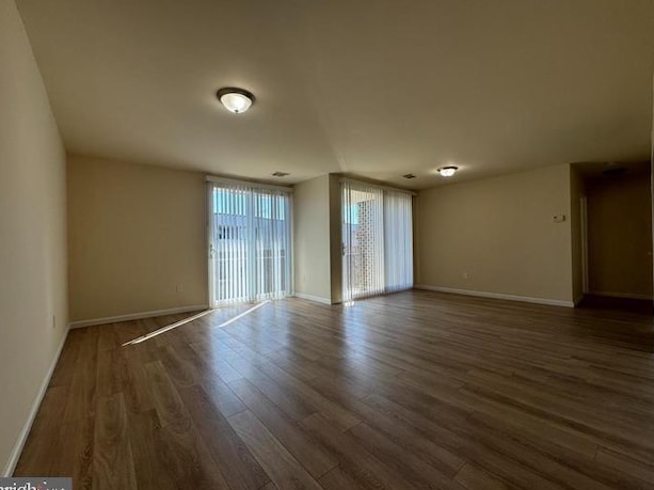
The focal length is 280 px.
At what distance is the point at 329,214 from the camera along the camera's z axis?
17.1 ft

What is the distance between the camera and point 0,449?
1.25 m

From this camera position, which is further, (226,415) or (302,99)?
(302,99)

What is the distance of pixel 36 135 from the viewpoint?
7.24ft

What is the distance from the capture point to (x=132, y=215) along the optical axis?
14.2 ft

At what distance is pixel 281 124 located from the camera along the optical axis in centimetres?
310

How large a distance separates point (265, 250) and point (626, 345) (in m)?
5.16

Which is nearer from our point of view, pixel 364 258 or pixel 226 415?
pixel 226 415

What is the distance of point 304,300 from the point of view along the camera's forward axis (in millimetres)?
5573

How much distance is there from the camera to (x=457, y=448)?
147 centimetres

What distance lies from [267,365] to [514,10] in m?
3.07

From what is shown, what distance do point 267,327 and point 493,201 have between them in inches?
196

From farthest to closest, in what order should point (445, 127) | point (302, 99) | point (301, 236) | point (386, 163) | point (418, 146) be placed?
1. point (301, 236)
2. point (386, 163)
3. point (418, 146)
4. point (445, 127)
5. point (302, 99)

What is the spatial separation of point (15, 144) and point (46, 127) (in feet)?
4.01

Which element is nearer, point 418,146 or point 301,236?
point 418,146

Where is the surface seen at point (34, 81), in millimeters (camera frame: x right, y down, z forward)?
(-2127, -1188, 2090)

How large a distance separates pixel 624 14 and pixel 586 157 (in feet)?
11.6

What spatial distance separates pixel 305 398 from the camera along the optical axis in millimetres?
1966

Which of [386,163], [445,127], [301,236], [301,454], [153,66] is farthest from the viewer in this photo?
[301,236]

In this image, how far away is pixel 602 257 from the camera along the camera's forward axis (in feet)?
19.1

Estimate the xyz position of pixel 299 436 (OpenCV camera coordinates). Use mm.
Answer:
(-156, 1080, 1581)

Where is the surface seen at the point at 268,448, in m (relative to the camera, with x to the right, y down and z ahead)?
(-0.31, 1.09, 1.49)

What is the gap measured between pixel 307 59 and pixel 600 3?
1752 millimetres
